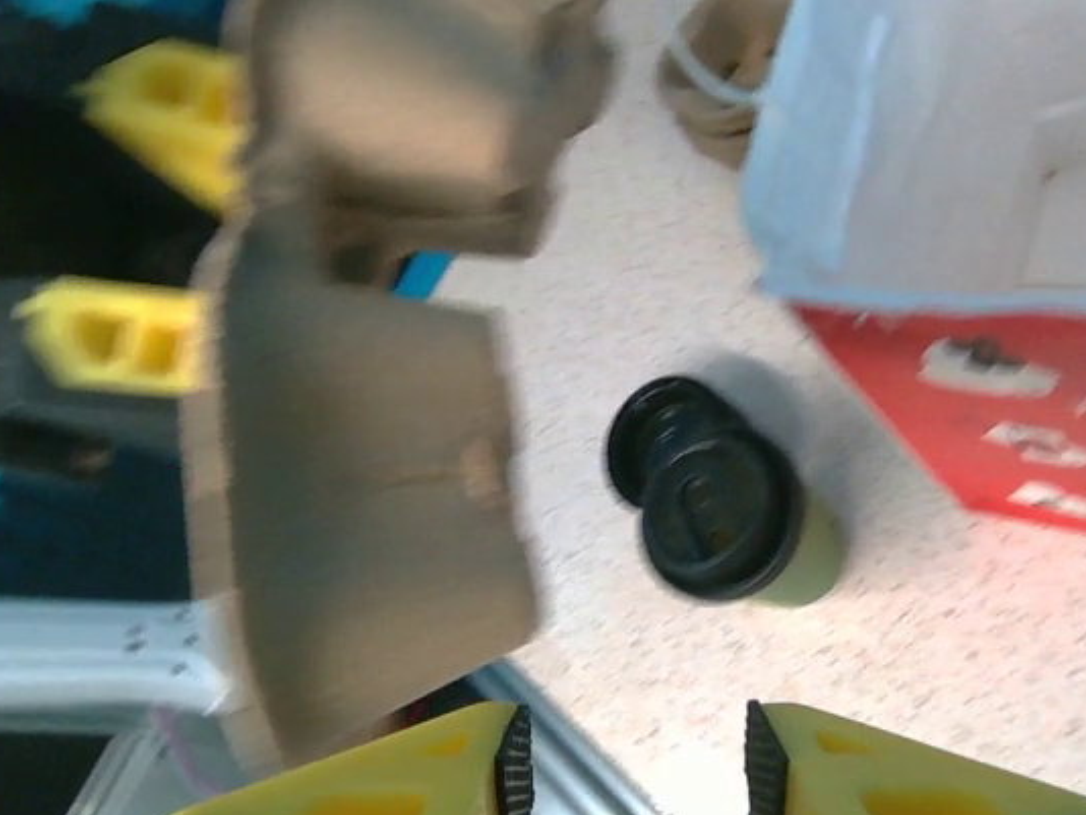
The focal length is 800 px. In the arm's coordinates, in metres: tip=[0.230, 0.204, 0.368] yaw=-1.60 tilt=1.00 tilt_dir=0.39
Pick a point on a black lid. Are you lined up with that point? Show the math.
Black lid: pixel (725, 507)
Going straight down, the gripper lands at: (1055, 779)
Error right in the picture ≈ -0.103 m
Error up in the picture ≈ 0.120 m
Picture right, in the arm's axes = (cos(yaw), sin(yaw)) = (cos(-1.60), sin(-1.60)) = (-0.029, -1.000)
Picture up, in the arm's axes = (-sin(yaw), cos(yaw)) = (1.000, -0.029)
Move = error right × picture right + error up × picture up = -0.103 × (-0.029, -1.000) + 0.120 × (1.000, -0.029) = (0.123, 0.100) m
Goal = tip + move = (0.230, 0.204) + (0.123, 0.100) = (0.353, 0.304) m
Distance to move = √(0.123² + 0.100²) = 0.159 m
Lined up (within 0.02 m)? 0.159 ≥ 0.02, so no
